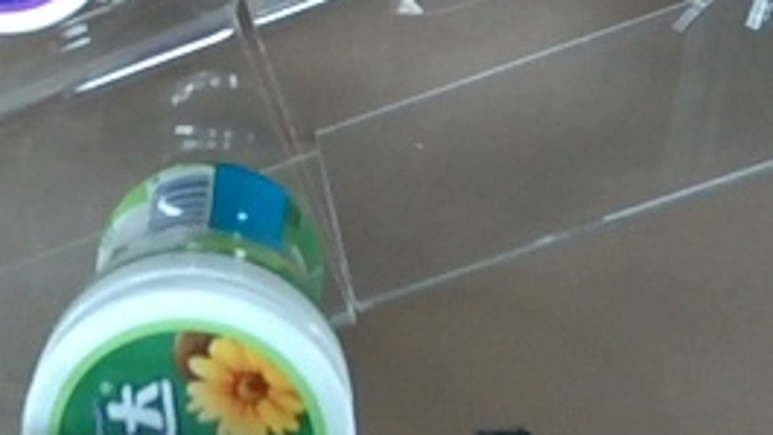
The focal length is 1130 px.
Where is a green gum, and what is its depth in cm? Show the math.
Position in the image: (191, 421)
Edges: (22, 422), (340, 346)
Apparent span = sqrt((340 - 22)^2 + (422 - 346)^2) = 327 px
True span ≈ 5.3 cm
Depth = focal length * true span / apparent span = 1130 * 5.3 / 327 = 18.3 cm
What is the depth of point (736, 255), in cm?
41.4
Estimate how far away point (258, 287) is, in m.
0.184
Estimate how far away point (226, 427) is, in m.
0.181
